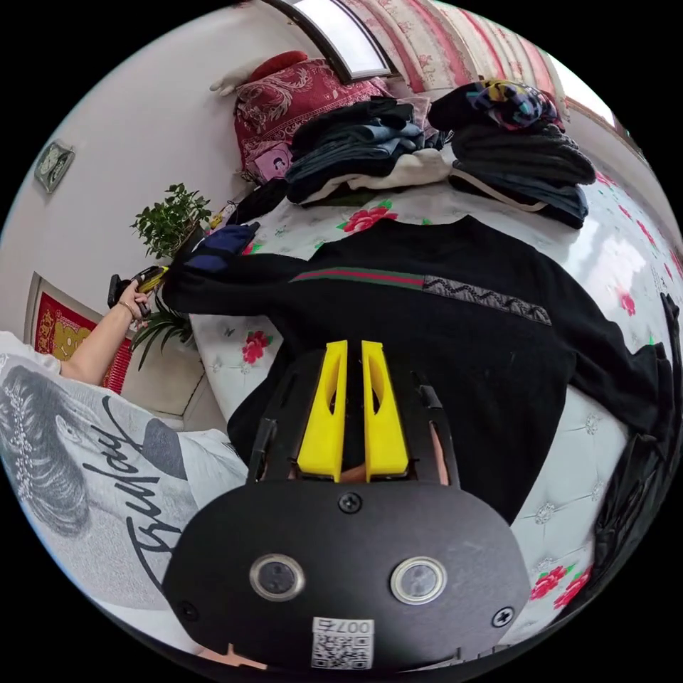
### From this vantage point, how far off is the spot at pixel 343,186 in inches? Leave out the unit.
19.9

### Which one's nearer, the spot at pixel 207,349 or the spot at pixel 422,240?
spot at pixel 422,240

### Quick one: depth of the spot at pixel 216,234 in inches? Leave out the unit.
27.0

